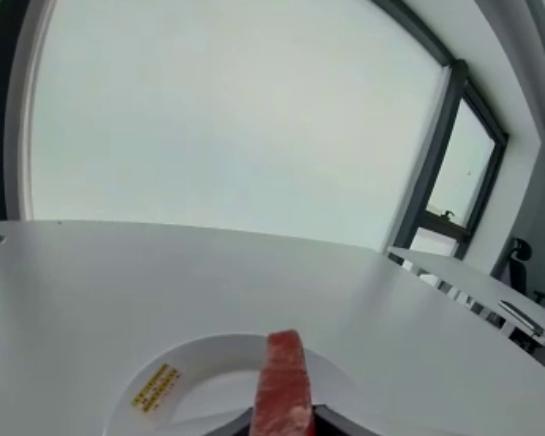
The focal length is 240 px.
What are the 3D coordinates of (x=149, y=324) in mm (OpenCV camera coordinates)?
(-109, 86, 180)

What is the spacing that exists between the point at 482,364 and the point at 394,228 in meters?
1.122

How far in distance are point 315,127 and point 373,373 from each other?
2.881ft

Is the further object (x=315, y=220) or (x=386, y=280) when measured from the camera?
(x=315, y=220)

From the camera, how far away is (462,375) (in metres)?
0.184

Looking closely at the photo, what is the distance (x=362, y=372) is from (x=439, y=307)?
0.285m

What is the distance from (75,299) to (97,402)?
12.0 centimetres

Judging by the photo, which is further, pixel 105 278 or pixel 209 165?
pixel 209 165

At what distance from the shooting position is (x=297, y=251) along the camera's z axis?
44.7cm

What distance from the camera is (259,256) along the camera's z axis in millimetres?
381

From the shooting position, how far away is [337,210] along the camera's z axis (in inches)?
41.75

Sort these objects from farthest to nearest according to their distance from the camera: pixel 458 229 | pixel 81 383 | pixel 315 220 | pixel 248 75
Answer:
pixel 458 229
pixel 315 220
pixel 248 75
pixel 81 383

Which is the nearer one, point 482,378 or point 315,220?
point 482,378

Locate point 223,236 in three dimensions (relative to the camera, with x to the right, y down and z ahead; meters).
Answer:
(-0.089, 0.031, 0.437)

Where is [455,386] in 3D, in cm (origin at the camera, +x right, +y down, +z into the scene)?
(19.6, 16.4, 16.7)

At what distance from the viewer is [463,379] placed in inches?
6.98

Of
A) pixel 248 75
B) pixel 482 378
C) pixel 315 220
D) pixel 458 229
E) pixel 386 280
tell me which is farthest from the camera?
pixel 458 229

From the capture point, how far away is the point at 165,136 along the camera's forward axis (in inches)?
27.96

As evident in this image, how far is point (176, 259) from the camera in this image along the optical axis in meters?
0.307

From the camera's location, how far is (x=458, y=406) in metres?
0.140

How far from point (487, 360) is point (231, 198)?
0.809 metres

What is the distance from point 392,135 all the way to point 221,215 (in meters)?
0.854

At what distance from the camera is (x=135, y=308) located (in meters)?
0.194
